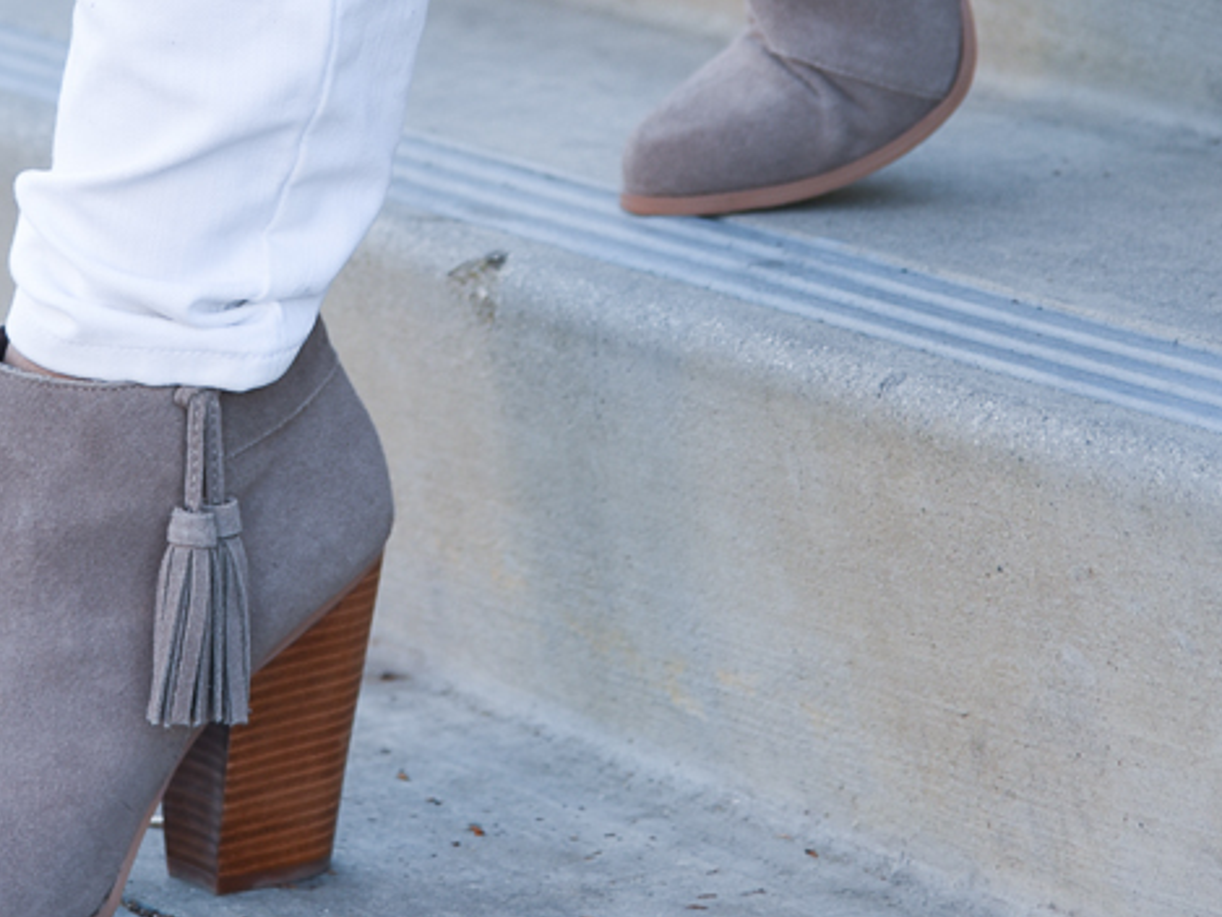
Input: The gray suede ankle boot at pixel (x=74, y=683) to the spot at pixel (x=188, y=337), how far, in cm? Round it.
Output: 12 cm
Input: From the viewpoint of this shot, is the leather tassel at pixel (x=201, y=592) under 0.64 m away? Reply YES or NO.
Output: NO
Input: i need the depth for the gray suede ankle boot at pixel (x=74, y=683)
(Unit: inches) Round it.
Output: 57 in
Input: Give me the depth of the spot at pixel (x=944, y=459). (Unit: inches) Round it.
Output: 59 in
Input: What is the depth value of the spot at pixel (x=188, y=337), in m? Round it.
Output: 1.41 m
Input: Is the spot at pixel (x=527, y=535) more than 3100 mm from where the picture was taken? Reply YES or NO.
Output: NO
